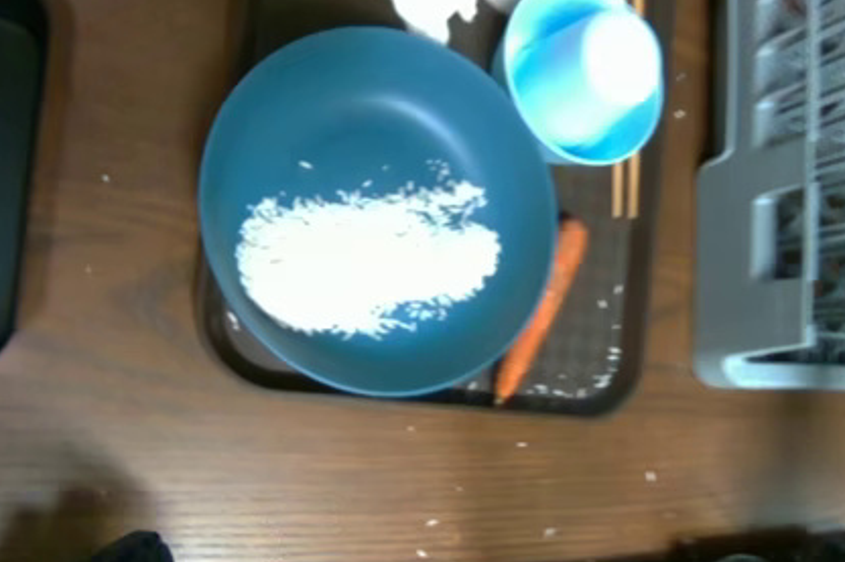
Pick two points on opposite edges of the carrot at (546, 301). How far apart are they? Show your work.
Actual size ≈ 12.8 cm
Edges: (503, 403), (580, 222)
Size in the image = √((580 − 503)² + (403 − 222)²) = 197 px
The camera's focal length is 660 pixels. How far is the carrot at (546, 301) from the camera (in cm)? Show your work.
Distance = focal length × actual size ÷ size in the image = 660 × 12.8 ÷ 197 = 42.9 cm
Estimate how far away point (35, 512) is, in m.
0.325
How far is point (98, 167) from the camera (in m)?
0.337
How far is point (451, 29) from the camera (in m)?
0.419
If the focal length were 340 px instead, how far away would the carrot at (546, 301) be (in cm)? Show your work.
Distance = focal length × actual size ÷ size in the image = 340 × 12.8 ÷ 197 = 22.1 cm
